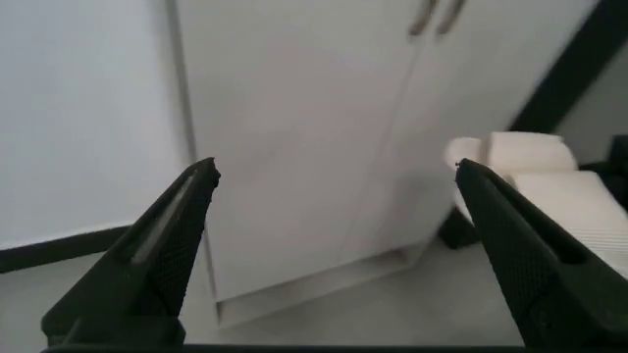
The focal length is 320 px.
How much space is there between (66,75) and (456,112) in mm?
517

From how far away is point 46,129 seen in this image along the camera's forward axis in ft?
1.45

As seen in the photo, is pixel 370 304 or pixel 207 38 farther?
pixel 370 304

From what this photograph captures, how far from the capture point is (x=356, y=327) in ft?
2.27

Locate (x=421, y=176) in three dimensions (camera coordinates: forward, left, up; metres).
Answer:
(0.486, -0.167, 0.010)

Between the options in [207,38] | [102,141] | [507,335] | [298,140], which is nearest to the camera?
[207,38]

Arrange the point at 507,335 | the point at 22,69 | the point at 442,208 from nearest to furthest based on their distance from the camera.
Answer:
the point at 22,69, the point at 442,208, the point at 507,335

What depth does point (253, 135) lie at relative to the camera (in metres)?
0.29

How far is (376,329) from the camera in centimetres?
69.5

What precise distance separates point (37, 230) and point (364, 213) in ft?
1.77

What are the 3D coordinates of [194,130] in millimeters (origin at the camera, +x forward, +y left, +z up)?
(258, 95, 42)

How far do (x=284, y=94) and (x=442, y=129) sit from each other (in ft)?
0.84

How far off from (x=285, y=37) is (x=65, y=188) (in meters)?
0.47

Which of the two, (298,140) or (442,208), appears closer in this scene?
(298,140)

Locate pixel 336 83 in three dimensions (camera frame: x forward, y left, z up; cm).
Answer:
(29.8, -2.3, 9.2)

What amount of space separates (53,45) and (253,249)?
35.2cm

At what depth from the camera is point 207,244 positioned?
14.10 inches

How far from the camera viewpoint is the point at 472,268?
0.85m

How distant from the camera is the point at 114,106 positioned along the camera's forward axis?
46.0 cm

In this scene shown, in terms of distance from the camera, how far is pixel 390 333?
692 mm

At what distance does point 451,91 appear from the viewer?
0.39 meters

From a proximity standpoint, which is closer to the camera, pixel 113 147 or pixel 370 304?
pixel 113 147

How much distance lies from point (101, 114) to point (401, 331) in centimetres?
70.3
